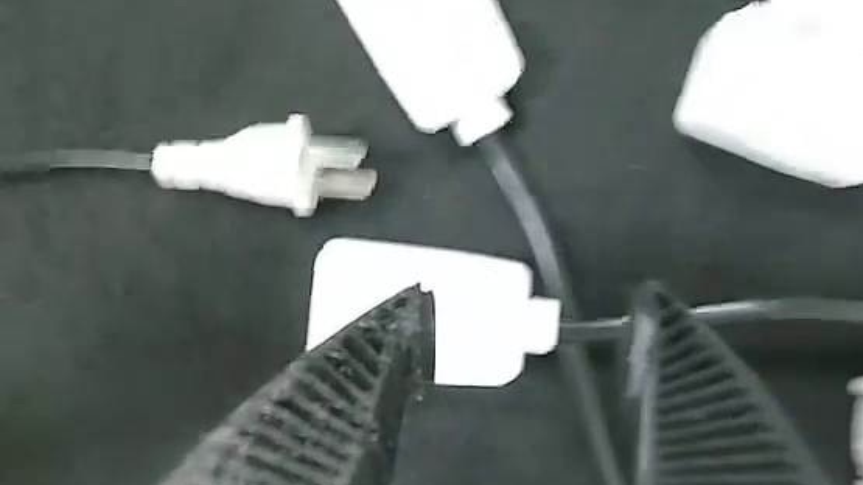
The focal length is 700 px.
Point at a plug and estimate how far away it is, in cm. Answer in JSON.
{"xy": [268, 165], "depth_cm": 16.7}
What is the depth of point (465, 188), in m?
0.18
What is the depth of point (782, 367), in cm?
18.2
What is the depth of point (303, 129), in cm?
17.0
